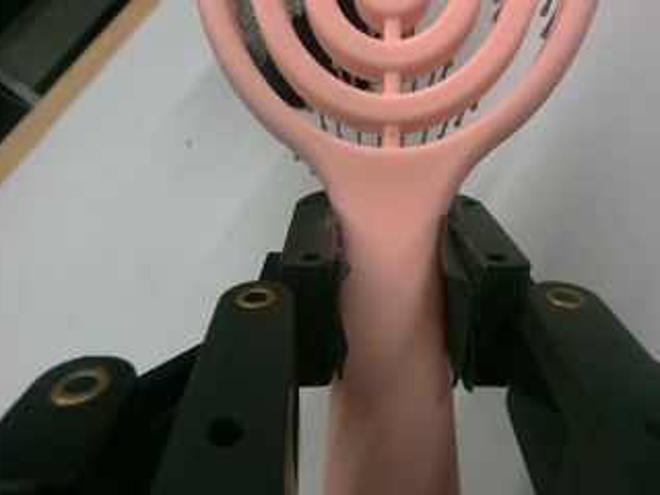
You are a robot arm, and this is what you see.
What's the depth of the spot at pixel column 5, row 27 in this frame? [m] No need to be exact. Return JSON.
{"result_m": 1.36}
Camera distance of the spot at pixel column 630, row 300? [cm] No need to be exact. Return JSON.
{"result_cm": 13}
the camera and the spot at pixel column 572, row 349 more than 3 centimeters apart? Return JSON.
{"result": true}
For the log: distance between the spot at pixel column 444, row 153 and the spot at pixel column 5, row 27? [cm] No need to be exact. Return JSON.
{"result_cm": 173}
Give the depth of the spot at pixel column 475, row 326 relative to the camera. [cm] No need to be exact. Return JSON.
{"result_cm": 7}
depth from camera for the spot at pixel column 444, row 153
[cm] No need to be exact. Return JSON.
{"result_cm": 8}
